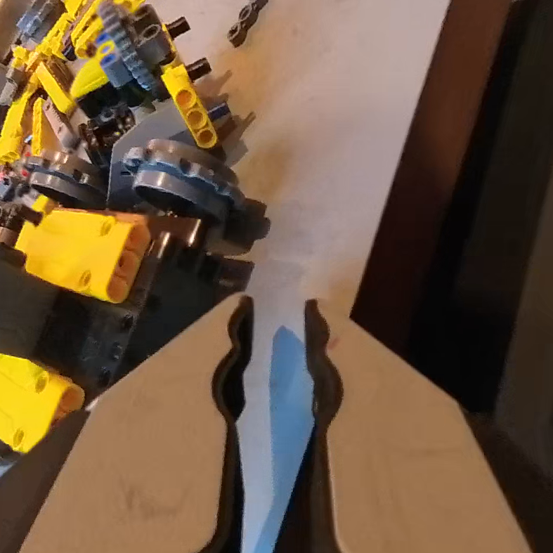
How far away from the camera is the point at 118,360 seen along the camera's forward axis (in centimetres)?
15.2

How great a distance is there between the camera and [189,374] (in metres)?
0.101

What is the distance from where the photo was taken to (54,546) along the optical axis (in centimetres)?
6.8

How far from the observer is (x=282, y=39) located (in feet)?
0.724

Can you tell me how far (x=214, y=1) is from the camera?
26.6 centimetres
